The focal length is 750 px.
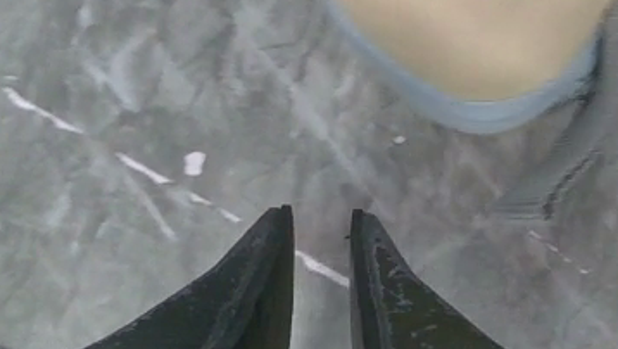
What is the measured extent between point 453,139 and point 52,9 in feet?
0.42

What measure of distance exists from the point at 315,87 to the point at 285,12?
0.96 inches

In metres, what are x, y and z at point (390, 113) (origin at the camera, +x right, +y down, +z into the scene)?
(0.024, -0.018, 0.217)

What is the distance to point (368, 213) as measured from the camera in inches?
8.13

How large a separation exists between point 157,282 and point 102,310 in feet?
0.06

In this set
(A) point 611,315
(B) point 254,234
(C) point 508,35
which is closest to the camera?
(B) point 254,234

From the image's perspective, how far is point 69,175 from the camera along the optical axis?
22.6cm

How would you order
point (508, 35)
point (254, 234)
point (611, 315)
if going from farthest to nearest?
point (611, 315) → point (508, 35) → point (254, 234)

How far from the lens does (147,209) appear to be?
8.78 inches

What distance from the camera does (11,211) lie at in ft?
0.75

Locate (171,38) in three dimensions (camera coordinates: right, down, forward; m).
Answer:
(-0.041, -0.041, 0.226)

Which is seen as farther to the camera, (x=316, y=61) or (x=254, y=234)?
(x=316, y=61)

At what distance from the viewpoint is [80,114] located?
227 millimetres

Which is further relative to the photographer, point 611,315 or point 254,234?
point 611,315

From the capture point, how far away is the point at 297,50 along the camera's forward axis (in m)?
0.22

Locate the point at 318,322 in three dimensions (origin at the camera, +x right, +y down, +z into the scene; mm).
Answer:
(3, 42, 216)

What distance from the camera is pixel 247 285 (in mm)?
102

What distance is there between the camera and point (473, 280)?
21.2 centimetres

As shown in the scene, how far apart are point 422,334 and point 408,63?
9.3 centimetres

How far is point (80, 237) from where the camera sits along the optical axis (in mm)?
225

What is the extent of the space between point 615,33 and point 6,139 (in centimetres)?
17.4

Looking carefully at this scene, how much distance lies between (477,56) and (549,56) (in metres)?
0.01

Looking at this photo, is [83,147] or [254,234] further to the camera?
[83,147]
